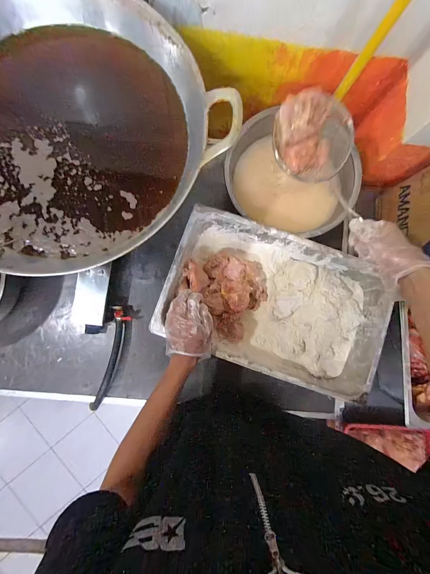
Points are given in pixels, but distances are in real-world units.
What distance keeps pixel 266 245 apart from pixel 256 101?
0.421 meters

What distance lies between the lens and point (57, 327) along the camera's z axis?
2.236 ft

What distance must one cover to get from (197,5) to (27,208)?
0.541m

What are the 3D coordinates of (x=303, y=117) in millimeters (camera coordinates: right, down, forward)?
(158, -302, 435)

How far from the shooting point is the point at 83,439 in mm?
1502

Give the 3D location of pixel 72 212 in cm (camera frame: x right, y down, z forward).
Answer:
(-27.1, -14.2, 46.5)

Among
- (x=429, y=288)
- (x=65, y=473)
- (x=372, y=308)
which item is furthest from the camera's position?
(x=65, y=473)

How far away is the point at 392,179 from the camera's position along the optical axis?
2.135ft

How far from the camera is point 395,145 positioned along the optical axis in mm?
587

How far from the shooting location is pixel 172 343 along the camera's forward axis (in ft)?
1.728

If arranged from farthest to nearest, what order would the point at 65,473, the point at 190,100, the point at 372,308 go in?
the point at 65,473
the point at 372,308
the point at 190,100

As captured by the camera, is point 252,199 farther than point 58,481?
No

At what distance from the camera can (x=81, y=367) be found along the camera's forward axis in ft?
2.243

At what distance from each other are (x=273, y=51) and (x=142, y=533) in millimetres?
890

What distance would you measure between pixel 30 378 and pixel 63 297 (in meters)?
0.236

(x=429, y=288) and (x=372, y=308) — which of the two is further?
(x=372, y=308)

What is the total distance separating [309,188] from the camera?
672mm

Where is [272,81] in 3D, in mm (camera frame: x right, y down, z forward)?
(152, -545, 647)

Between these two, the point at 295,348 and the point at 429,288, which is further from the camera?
the point at 295,348

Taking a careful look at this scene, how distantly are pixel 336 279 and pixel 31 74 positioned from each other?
90.3 cm

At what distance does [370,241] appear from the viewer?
1.385 feet

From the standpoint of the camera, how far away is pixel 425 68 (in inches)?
20.32

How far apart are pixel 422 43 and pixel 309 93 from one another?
0.329m
